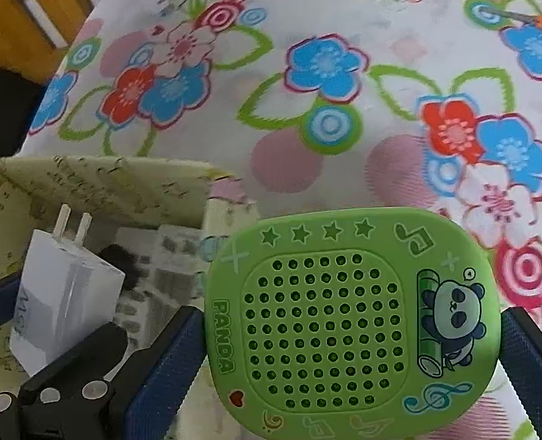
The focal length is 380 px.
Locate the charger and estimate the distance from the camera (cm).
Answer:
[63, 297], 12.1 cm

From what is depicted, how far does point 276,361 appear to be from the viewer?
10.8cm

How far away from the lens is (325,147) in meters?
0.276

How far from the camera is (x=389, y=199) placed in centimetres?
25.3

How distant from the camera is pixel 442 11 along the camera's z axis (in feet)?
1.009

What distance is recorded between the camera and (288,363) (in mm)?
107

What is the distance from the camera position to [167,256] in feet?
0.699

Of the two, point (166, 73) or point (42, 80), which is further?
point (42, 80)

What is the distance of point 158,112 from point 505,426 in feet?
1.211

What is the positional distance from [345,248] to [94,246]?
0.214 meters

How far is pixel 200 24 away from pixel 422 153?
263mm

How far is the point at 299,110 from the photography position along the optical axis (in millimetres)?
291

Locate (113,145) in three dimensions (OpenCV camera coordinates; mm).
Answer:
(-146, -65, 316)

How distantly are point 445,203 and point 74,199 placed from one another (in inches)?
10.30

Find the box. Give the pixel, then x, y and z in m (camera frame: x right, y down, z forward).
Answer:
(112,181), at (-0.092, -0.021, 0.202)

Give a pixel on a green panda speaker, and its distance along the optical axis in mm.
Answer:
(350, 322), 107 mm

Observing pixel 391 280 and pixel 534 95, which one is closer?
pixel 391 280

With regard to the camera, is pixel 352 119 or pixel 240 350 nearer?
pixel 240 350

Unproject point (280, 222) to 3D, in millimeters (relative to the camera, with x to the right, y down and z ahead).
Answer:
(3, 1, 115)

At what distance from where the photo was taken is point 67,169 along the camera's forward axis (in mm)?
199

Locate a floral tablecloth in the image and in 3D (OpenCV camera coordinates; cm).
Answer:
[356, 84], at (6.8, -11.3, 29.1)
